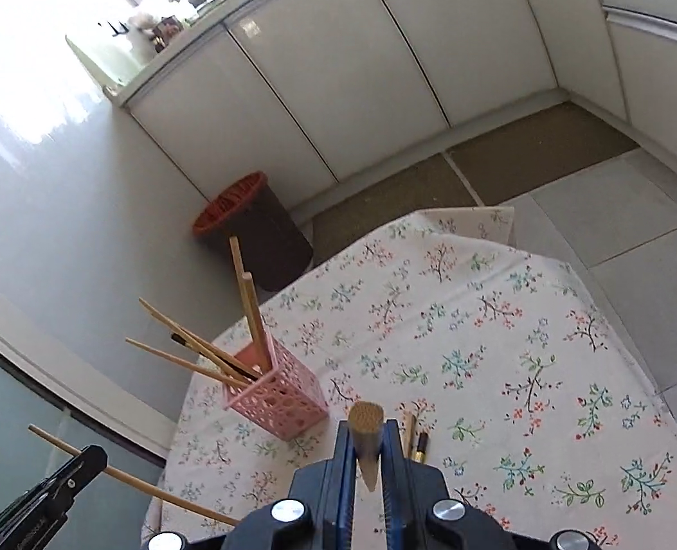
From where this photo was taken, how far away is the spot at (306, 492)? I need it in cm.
8.3 centimeters from the camera.
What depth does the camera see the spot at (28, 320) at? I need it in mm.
Approximately 452 millimeters.
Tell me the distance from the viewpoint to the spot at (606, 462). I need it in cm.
23.8 centimeters.
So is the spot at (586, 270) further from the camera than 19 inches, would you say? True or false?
True.
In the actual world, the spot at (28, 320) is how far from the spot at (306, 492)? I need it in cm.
Just about 58.3 centimeters.
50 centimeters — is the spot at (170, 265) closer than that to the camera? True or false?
False.
